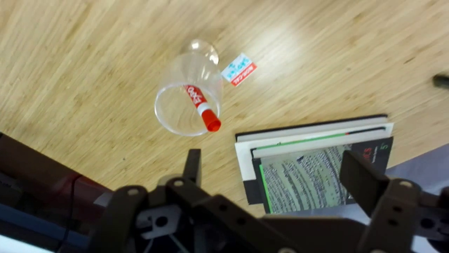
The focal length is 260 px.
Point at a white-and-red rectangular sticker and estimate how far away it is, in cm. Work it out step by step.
Pixel: (242, 67)
Edge pixels: (228, 81), (250, 59)
Apparent span = √((250 − 228)² + (81 − 59)²) = 31 px
Real span ≈ 5.3 cm
Distance = focal length × real span / apparent span = 260 × 5.3 / 31 = 44.5 cm
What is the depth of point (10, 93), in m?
0.47
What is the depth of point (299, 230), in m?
0.09
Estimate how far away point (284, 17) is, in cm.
37.3
